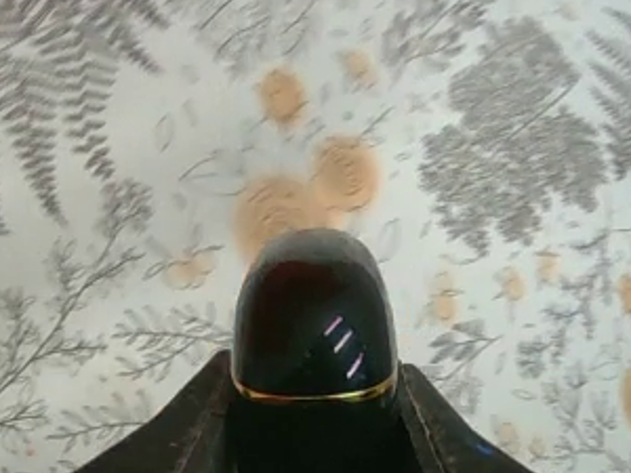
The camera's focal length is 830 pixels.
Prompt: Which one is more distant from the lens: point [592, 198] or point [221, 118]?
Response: The farther one is point [592, 198].

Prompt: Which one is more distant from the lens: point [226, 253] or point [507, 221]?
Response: The farther one is point [507, 221].

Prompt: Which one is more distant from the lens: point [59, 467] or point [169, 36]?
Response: The farther one is point [169, 36].

